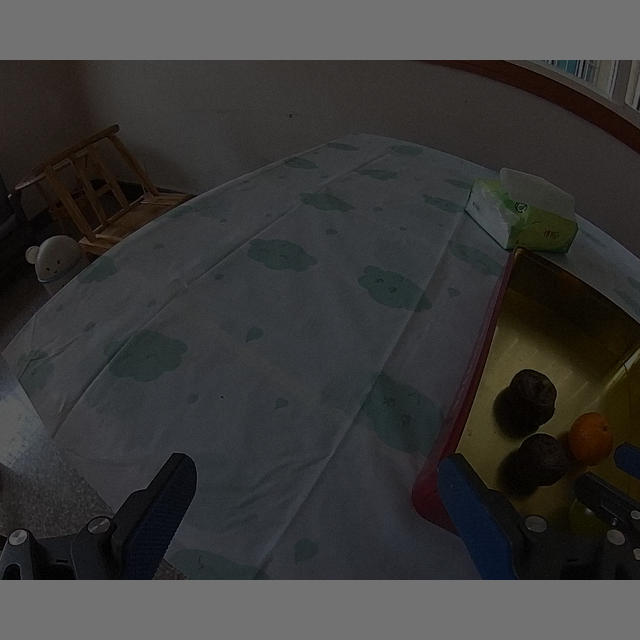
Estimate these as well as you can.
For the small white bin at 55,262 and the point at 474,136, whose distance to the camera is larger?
The small white bin at 55,262.
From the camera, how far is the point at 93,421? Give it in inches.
6.8 inches, roughly.
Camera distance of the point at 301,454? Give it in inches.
I'd say 6.6 inches.
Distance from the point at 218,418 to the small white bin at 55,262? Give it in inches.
It's about 49.4 inches.
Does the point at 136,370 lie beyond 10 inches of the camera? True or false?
False.
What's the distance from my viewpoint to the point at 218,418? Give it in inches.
Around 7.2 inches.
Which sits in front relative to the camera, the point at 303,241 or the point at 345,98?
The point at 303,241, it seems.
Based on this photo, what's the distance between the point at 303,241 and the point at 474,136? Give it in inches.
roughly 28.3 inches
